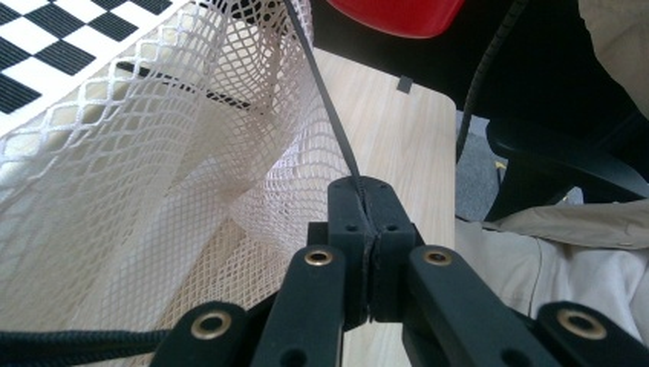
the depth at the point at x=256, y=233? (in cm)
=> Somewhere near 28.8cm.
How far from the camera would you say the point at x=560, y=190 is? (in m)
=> It's roughly 0.499m from the lens.
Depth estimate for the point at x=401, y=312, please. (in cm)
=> Around 8.0cm.
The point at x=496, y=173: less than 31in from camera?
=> Nope
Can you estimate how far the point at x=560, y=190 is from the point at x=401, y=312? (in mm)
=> It's about 542mm.
